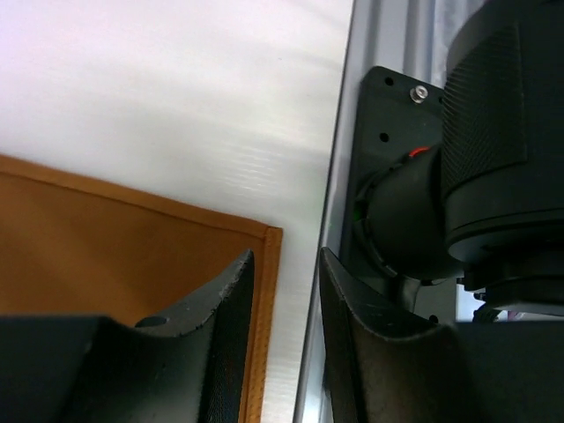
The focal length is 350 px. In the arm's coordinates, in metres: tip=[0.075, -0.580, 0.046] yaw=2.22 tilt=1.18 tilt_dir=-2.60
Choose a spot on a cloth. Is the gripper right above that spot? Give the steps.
Cloth: at (91, 246)
Going straight down, the gripper lands at: (267, 266)
Gap right in the picture ~ -0.084 m
Gap up in the picture ~ 0.006 m
Picture right, in the arm's axes = (cos(yaw), sin(yaw)) = (cos(2.22), sin(2.22)) = (-0.605, 0.797)
Picture up, in the arm's axes = (-sin(yaw), cos(yaw)) = (-0.797, -0.605)
Move = gap right * picture right + gap up * picture up = -0.084 * (-0.605, 0.797) + 0.006 * (-0.797, -0.605) = (0.046, -0.071) m
Target = tip + move = (0.075, -0.580) + (0.046, -0.071) = (0.121, -0.651) m
Length of the move = sqrt(0.046**2 + (-0.071)**2) = 0.085 m
Lined up (within 0.02 m)? 0.085 >= 0.02, so no
